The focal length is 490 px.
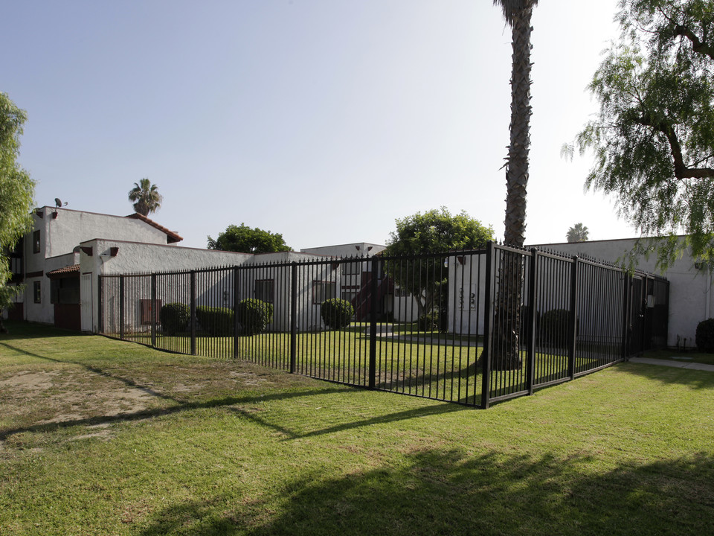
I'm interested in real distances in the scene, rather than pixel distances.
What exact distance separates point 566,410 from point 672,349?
1209 centimetres

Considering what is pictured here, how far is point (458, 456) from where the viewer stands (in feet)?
14.9

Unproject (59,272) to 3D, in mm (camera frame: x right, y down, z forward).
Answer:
(-13235, 220, 22252)

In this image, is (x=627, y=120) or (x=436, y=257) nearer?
(x=627, y=120)

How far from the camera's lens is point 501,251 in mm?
6673

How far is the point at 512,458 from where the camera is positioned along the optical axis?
4.49 meters

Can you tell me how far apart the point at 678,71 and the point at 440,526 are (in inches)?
202

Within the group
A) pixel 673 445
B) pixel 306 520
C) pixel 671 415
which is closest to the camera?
pixel 306 520

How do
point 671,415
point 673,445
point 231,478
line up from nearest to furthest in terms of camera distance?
point 231,478 < point 673,445 < point 671,415

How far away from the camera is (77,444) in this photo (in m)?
5.00

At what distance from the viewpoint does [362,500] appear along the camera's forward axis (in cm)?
361

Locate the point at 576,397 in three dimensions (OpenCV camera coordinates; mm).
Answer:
(3355, 1979, 7249)

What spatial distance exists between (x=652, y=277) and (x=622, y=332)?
3354 mm

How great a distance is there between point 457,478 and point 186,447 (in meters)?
2.64

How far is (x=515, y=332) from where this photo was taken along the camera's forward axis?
9.52m

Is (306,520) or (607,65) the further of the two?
(607,65)

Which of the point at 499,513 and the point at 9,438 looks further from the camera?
the point at 9,438

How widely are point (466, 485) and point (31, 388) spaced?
7.38m

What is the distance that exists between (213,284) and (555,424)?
1856 centimetres

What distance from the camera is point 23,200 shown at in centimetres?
1731

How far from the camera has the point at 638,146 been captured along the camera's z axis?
538cm

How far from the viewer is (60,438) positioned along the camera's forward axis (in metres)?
5.24

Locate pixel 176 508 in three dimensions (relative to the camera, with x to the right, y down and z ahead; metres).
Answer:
(-1.27, 1.71, 3.50)
